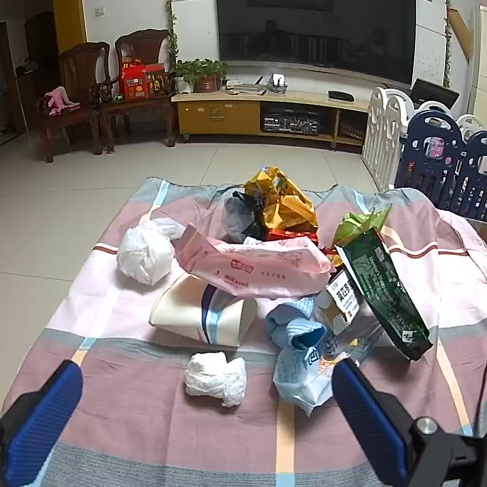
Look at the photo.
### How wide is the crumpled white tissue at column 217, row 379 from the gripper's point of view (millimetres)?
54 millimetres.

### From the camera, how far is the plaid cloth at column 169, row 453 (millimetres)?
216 millimetres.

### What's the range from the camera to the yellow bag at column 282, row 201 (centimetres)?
33.8 centimetres.

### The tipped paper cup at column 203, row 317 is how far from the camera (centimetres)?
27.4 centimetres.

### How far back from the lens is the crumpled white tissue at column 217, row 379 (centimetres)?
23.4 centimetres.

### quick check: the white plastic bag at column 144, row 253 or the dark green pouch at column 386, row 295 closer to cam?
The dark green pouch.

